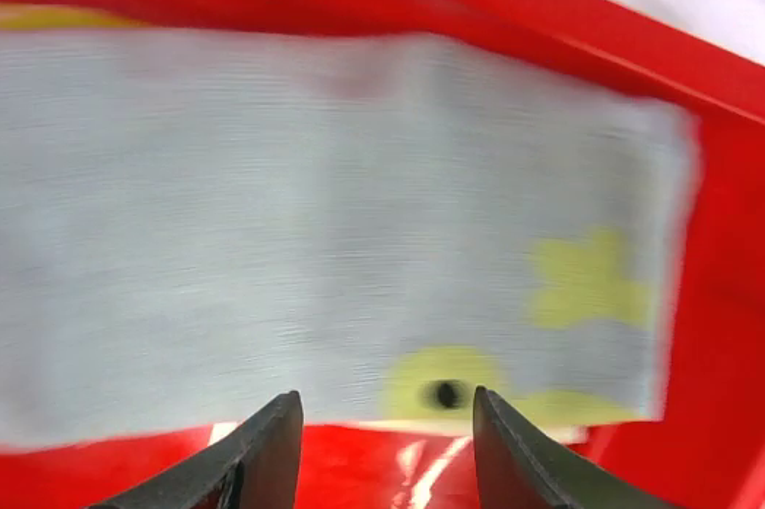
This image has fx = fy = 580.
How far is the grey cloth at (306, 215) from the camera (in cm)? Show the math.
True span ≈ 12.7 cm
Edge pixels: (299, 38), (315, 420)
Apparent span = sqrt((315 - 299)^2 + (420 - 38)^2) = 382 px
Depth = focal length * true span / apparent span = 580 * 12.7 / 382 = 19.3 cm
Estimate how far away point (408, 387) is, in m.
0.209
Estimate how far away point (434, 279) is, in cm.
19.7
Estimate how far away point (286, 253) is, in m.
0.188
